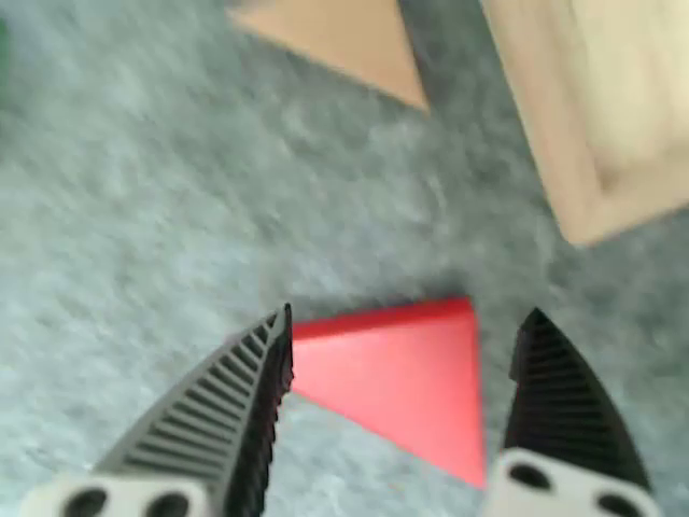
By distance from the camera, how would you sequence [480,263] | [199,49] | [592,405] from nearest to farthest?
[592,405], [199,49], [480,263]

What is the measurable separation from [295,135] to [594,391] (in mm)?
86

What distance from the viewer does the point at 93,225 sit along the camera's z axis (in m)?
0.132

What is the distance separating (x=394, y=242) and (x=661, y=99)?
7.1 centimetres

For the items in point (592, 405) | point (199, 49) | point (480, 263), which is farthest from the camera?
point (480, 263)

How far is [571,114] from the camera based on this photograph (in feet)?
0.372

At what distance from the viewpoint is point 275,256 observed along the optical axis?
13.7cm

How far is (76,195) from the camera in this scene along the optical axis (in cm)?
12.8

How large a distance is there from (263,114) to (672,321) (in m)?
0.131

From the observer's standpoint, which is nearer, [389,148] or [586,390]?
[586,390]

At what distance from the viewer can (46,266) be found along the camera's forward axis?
138 millimetres

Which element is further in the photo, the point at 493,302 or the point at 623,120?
the point at 493,302

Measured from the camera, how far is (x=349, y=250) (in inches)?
5.38

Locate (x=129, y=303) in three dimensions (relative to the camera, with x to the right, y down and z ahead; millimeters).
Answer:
(-60, 14, 143)

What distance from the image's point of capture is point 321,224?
0.437 ft

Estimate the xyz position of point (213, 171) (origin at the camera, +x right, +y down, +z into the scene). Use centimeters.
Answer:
(-3.1, -2.2, 12.6)

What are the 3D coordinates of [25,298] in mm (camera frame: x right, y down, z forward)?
(-90, 13, 143)

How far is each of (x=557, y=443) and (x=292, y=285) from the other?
0.081m

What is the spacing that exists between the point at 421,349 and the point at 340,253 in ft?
0.121

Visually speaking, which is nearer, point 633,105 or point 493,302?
point 633,105

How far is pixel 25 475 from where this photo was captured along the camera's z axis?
0.176 m

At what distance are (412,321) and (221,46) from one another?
0.087 m

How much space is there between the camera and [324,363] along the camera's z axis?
0.145m
